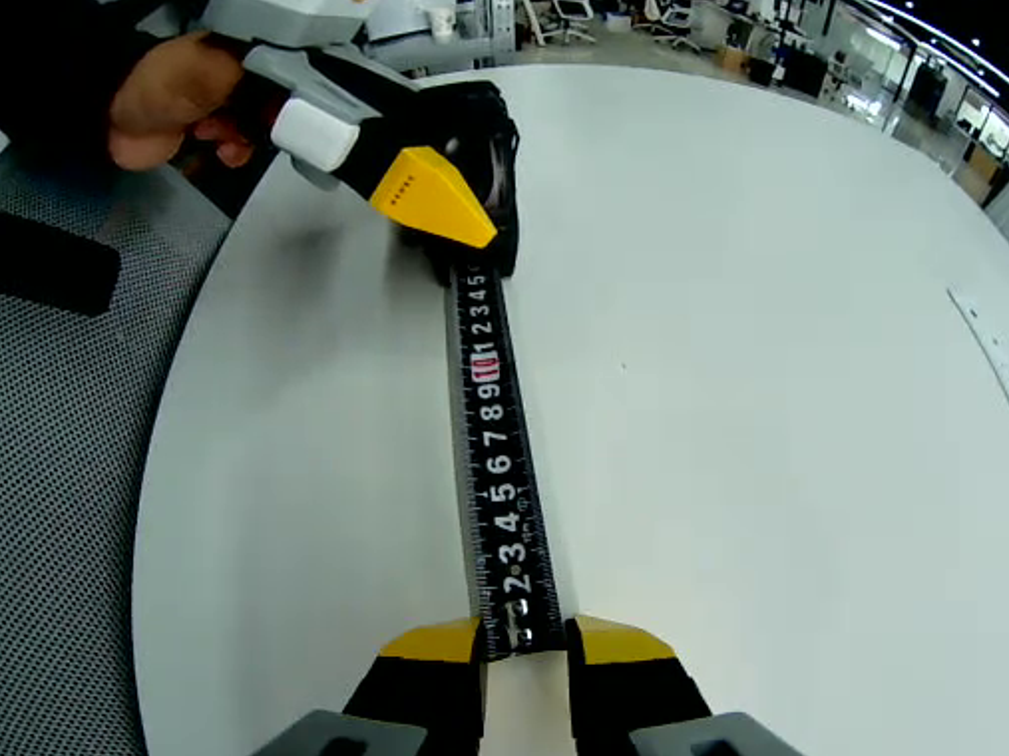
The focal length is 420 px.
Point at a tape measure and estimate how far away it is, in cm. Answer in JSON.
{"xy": [506, 540], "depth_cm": 12.6}
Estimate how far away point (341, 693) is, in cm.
11.4
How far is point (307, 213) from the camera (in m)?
0.244
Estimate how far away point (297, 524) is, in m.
0.144
